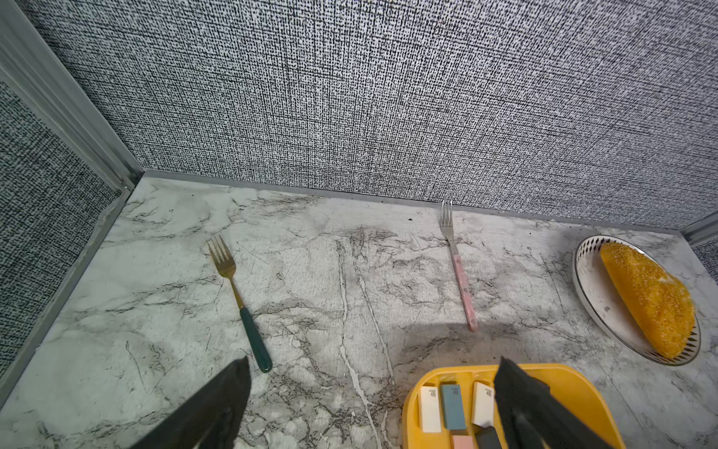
If the camera were centred on the green-handled fork at column 223, row 259 and should pan to centre the blue eraser at column 452, row 404, which pan direction would be an error, left or right?
left
After a 180-degree roll of the camera about its lens axis, is the blue eraser at column 452, row 404 pictured to the left or right of the green-handled fork at column 223, row 259?
left
A rope from the camera is just long enough to reach the white eraser at column 482, row 415. Would it reach the green-handled fork at column 223, row 259 too?
no
Suppose a depth sensor's output is colored so far things are bright and near things are dark. Which of the blue eraser at column 452, row 404 or the white eraser at column 482, row 415 shows up darker?
the white eraser
